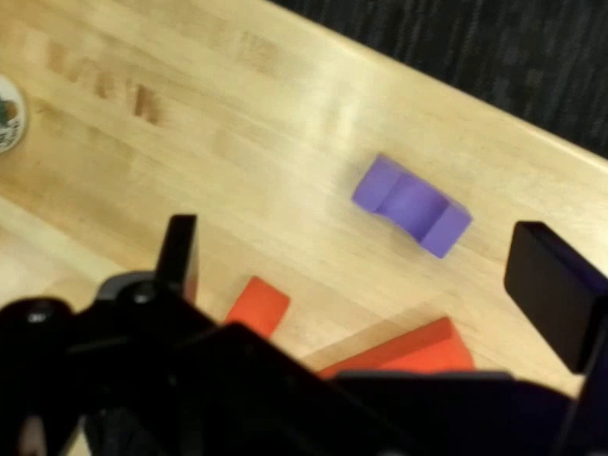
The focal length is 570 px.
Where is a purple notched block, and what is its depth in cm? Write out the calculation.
Position in the image: (409, 205)
Edges: (365, 176), (458, 237)
Apparent size = √((458 − 365)² + (237 − 176)²) = 111 px
Real size ≈ 7.7 cm
Distance from the camera = focal length × real size / apparent size = 570 × 7.7 / 111 = 39.5 cm
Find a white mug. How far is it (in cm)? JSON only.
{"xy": [4, 116], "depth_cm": 47.2}
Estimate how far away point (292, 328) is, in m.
0.48
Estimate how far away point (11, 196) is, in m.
0.53
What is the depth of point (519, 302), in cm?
15.4
